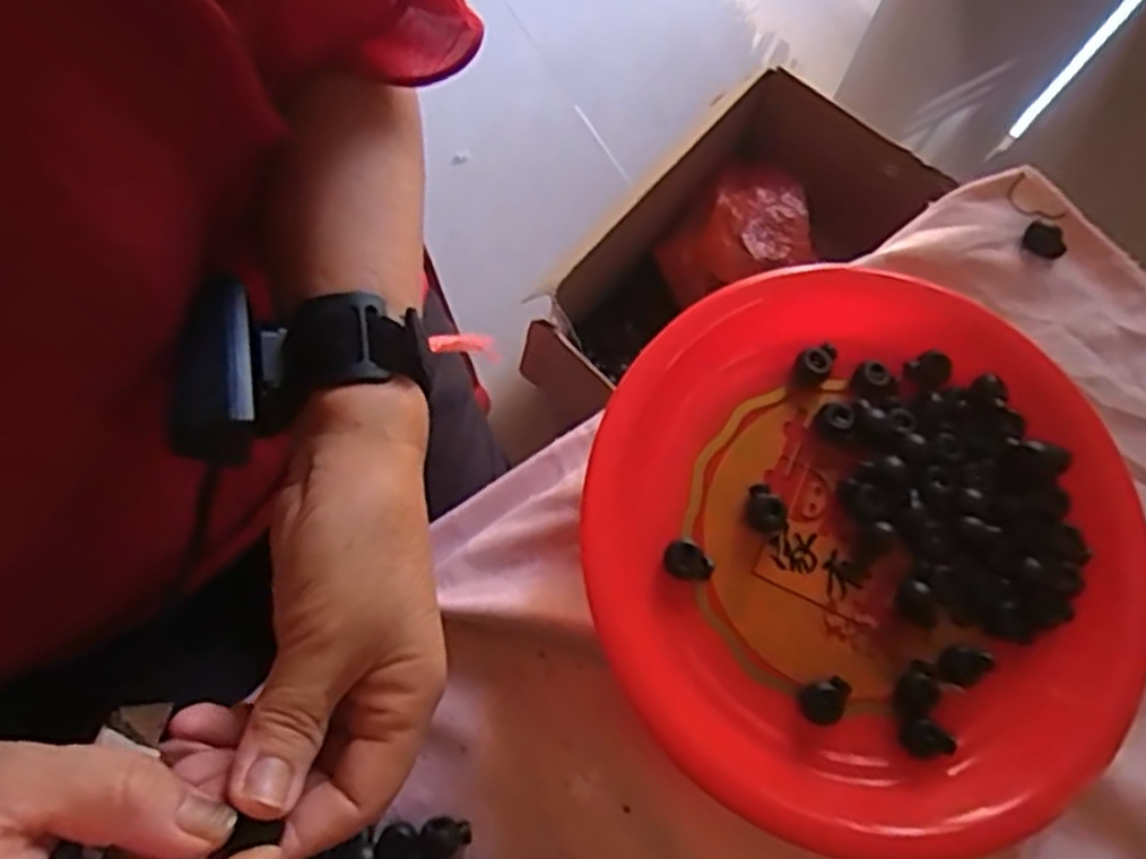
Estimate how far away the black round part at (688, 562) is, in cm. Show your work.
Opposite edges: (663, 565), (713, 565)
Actual span ≈ 2.3 cm
Span in the image = 713 − 663 = 50 px
Focal length ≈ 840 px
Depth = focal length × actual span / span in the image = 840 × 2.3 / 50 = 38.6 cm
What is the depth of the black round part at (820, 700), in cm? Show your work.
Opposite edges: (796, 699), (848, 699)
Actual span ≈ 2.3 cm
Span in the image = 848 − 796 = 52 px
Depth = focal length × actual span / span in the image = 840 × 2.3 / 52 = 37.2 cm
